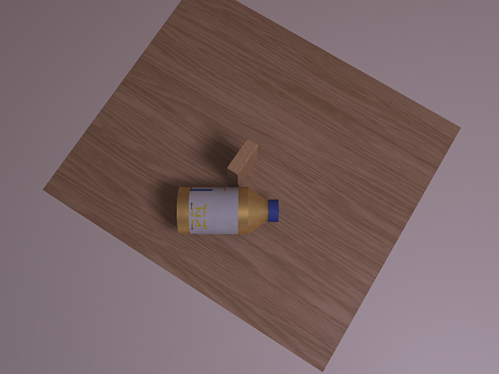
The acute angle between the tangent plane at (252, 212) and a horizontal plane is 38°.
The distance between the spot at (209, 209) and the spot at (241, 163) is 7.1 centimeters.
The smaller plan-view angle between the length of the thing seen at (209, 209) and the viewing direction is 87°.
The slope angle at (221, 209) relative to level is 8°.
